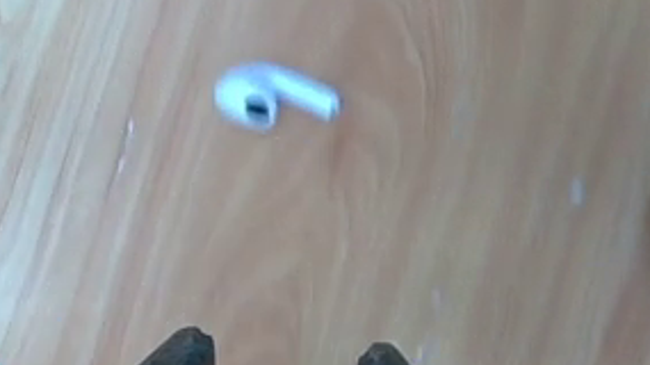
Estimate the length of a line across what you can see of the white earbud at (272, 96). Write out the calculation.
True size ≈ 3.2 cm
Edges: (215, 96), (338, 96)
Apparent size = 338 − 215 = 123 px
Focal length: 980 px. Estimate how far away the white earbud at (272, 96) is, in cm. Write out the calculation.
Depth = focal length × true size ÷ apparent size = 980 × 3.2 ÷ 123 = 25.5 cm
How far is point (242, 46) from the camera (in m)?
0.253
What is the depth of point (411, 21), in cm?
25.5
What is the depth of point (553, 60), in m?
0.259
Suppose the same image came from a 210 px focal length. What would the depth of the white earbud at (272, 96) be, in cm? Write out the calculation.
Depth = focal length × true size ÷ apparent size = 210 × 3.2 ÷ 123 = 5.5 cm
